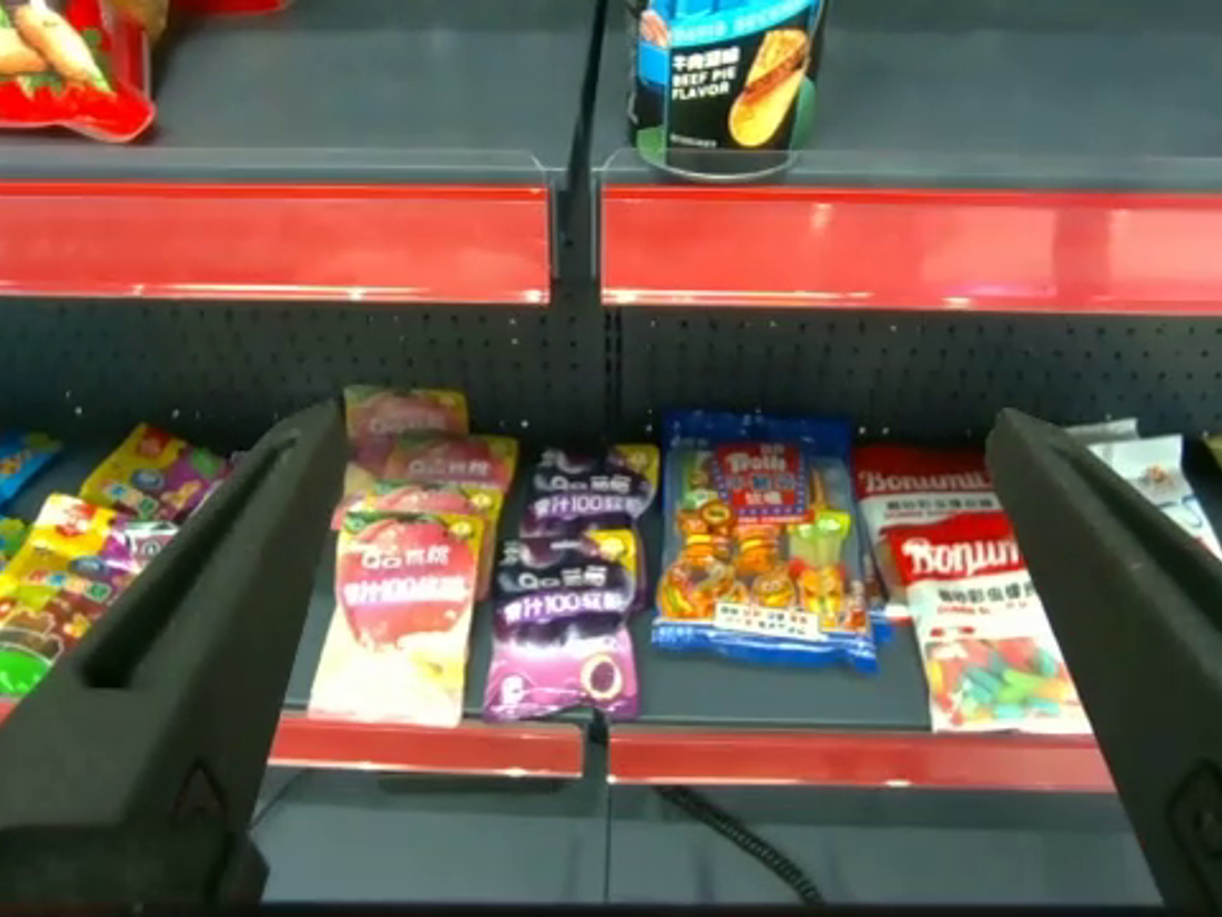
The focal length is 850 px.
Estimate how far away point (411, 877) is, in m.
0.886
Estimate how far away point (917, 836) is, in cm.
92.2
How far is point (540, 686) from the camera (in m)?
0.599
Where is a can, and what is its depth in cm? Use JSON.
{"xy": [726, 52], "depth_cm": 25.6}
